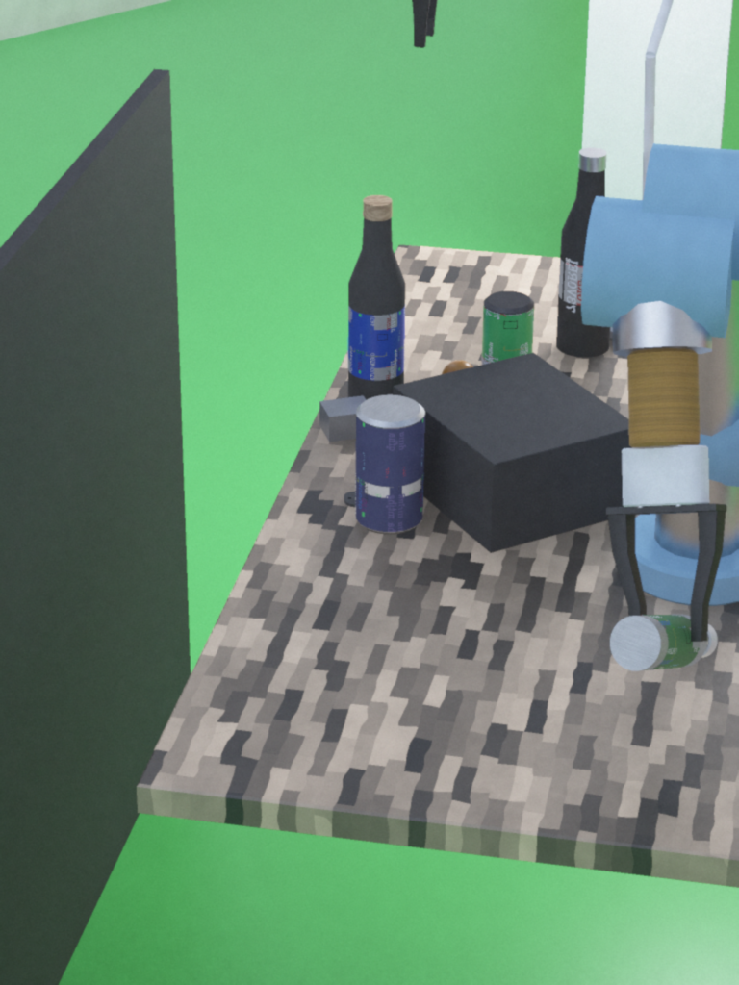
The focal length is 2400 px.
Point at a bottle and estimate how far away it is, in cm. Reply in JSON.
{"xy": [376, 308], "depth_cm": 249.1}
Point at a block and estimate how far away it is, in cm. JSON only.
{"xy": [340, 417], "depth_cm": 248.3}
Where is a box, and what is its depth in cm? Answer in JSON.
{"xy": [519, 450], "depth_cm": 226.9}
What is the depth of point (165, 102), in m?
2.921
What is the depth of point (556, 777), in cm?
196.7
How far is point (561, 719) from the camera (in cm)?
204.2
